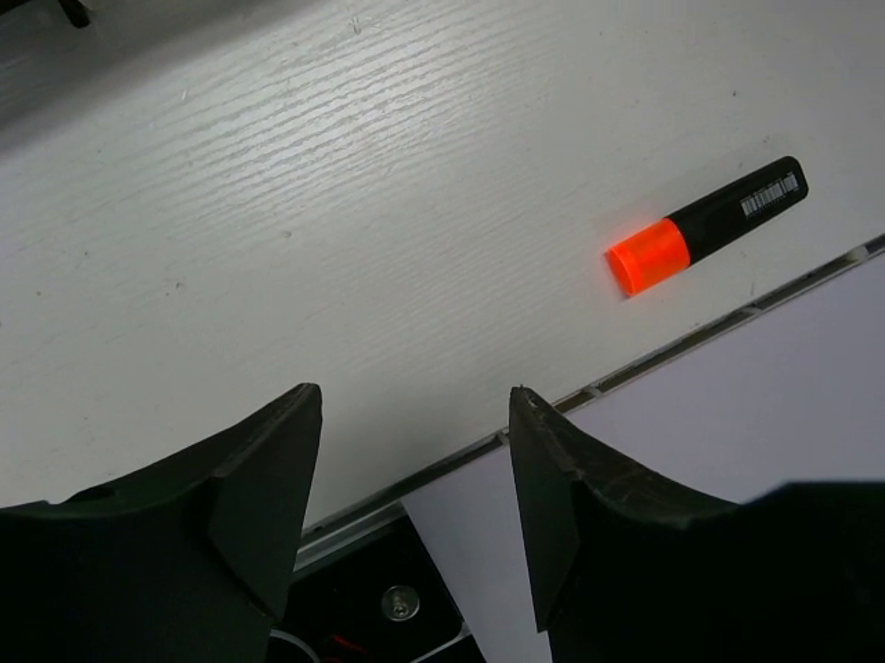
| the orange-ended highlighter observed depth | 25.8 cm. |
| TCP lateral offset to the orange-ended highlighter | 13.1 cm right. |
